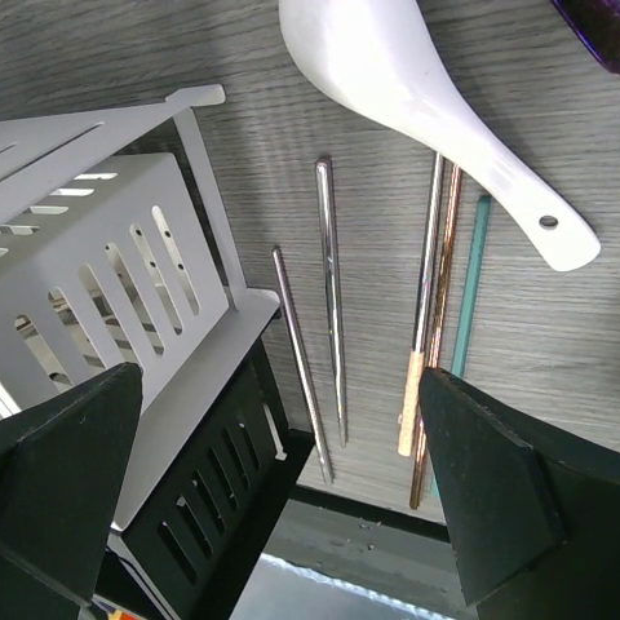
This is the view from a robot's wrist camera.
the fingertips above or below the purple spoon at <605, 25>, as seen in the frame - below
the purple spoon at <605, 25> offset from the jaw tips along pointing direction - 6.1 cm
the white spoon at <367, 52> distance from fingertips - 9.7 cm
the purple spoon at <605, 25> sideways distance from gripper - 8.7 cm to the right
